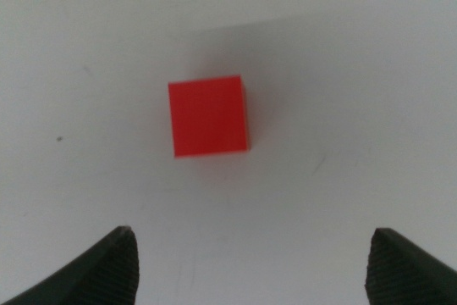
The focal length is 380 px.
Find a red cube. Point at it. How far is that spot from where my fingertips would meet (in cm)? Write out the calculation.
Where the fingertips would meet: pixel (253, 253), depth ≈ 11.9 cm
Red cube: pixel (207, 116), depth ≈ 23.7 cm
Forward = object depth - fingertip depth = 23.7 - 11.9 = 11.8 cm
Right of the fingertips ≈ -2.2 cm
Down from the fingertips ≈ -5.3 cm
Distance = √(forward² + right² + down²) = √(11.8² + (-2.2)² + (-5.3)²) = 13.1 cm
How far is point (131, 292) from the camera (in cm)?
11.4
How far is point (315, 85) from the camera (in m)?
0.294
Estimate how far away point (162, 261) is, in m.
0.307
